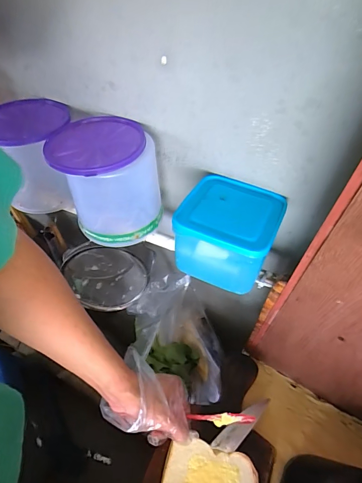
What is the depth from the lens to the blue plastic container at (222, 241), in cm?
47.3
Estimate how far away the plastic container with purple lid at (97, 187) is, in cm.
52.2
